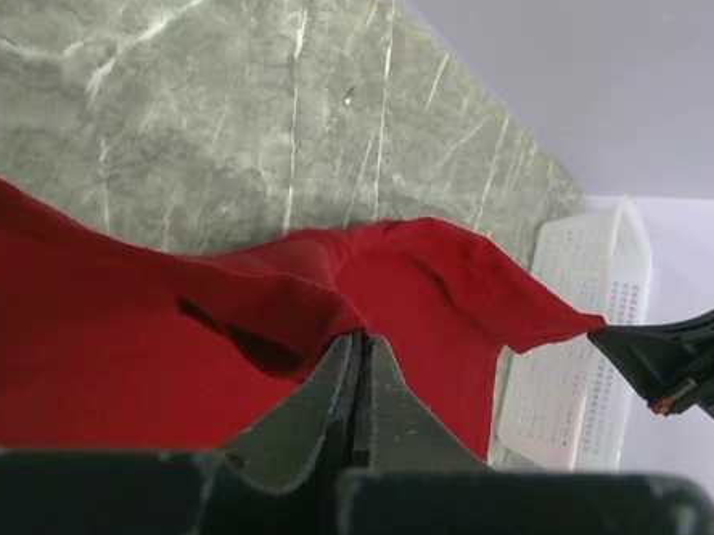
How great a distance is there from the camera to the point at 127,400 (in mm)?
317

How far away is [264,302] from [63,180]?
5.50 inches

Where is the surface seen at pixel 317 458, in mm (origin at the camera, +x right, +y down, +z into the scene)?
(-5, 23, 76)

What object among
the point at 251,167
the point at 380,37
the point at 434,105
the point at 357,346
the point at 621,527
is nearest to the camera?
the point at 621,527

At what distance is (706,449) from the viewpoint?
825 millimetres

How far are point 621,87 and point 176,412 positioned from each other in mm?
482

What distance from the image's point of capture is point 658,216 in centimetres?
90.7

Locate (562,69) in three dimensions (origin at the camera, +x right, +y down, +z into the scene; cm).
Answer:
(18.5, -17.8, 55.8)

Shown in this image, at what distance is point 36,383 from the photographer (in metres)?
0.28

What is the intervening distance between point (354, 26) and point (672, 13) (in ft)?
0.75

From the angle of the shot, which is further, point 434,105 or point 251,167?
point 434,105

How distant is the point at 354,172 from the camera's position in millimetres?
456

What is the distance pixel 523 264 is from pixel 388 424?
0.69 metres

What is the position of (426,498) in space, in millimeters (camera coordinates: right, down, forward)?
(4, 12, 32)

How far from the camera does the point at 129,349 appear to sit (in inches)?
12.36

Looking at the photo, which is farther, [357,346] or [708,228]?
[708,228]

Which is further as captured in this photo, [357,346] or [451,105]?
[451,105]

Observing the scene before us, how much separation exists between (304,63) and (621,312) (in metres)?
0.67

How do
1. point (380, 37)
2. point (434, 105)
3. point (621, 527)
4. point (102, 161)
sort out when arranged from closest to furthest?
point (621, 527) → point (102, 161) → point (380, 37) → point (434, 105)

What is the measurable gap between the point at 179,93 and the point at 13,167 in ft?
0.31

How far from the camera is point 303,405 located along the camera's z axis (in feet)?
0.32

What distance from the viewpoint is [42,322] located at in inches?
11.04

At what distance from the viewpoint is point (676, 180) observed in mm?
816
